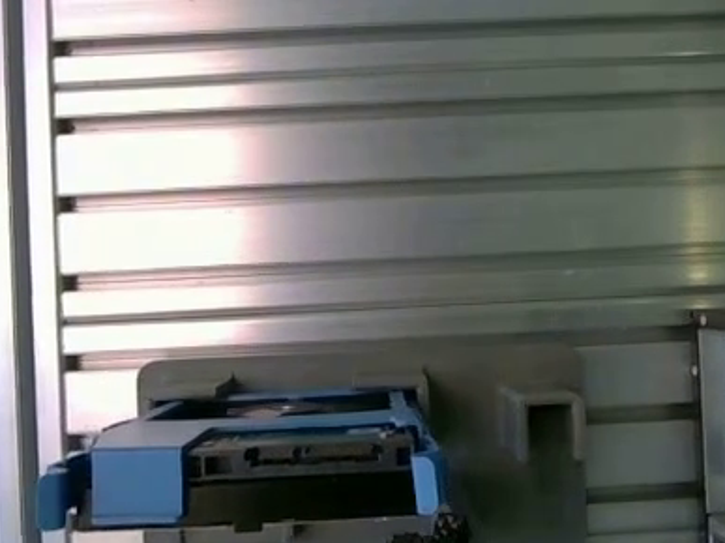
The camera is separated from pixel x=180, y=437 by 23 cm.
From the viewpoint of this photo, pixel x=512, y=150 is 37 cm away.
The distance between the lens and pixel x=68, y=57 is 38 cm.
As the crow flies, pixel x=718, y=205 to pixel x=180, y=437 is 29 cm.
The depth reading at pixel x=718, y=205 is 37 cm.
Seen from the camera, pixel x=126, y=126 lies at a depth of 38 cm.
